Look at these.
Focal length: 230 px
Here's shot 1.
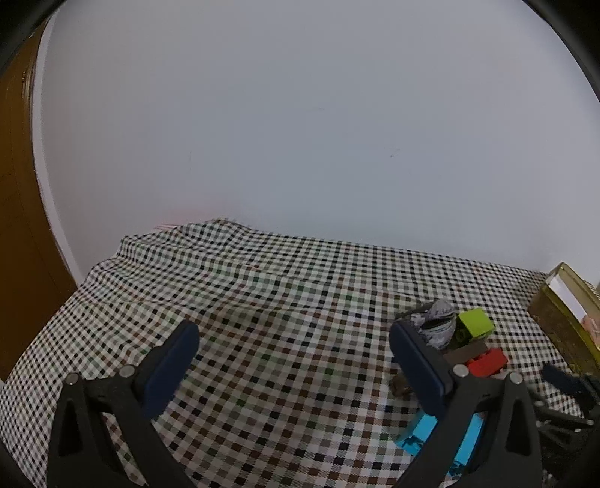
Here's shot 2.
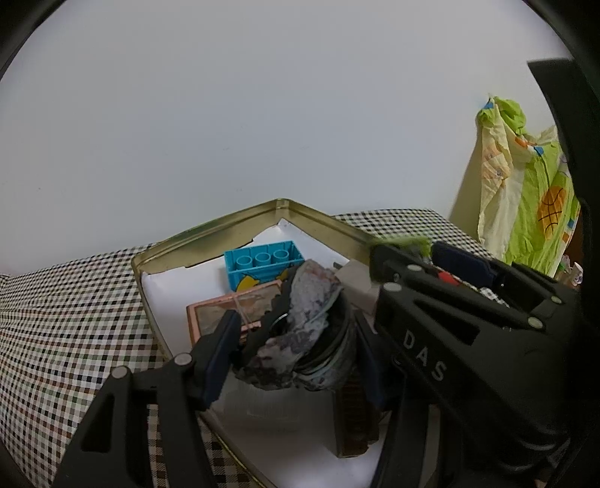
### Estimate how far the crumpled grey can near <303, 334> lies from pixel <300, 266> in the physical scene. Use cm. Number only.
3.8

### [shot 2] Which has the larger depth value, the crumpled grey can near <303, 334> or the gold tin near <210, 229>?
gold tin

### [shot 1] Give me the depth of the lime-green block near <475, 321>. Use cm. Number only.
16.3

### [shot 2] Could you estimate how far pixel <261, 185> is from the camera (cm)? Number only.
30.4

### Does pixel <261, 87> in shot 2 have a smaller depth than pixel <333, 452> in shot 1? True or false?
false

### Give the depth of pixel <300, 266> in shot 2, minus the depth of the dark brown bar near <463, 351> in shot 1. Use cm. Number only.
-2.9

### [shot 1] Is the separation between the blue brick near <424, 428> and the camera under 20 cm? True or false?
true

